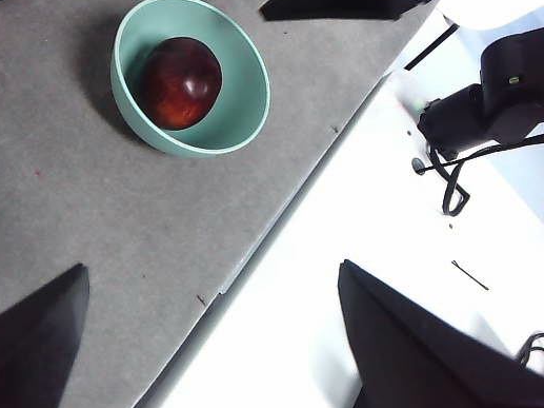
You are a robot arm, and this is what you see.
**Question:** how far do the fingers have to go forward to get to the teal bowl at (x=236, y=117)
**Answer:** 0.252m.

**Question:** Needed: the hand-frame displacement taking the fingertips to the apple at (x=180, y=77).
**Answer:** Left by 0.024m; up by 0.011m; forward by 0.213m.

**Question:** Do I correct left or right to get aligned with the teal bowl at (x=236, y=117)?
**Answer:** Right.

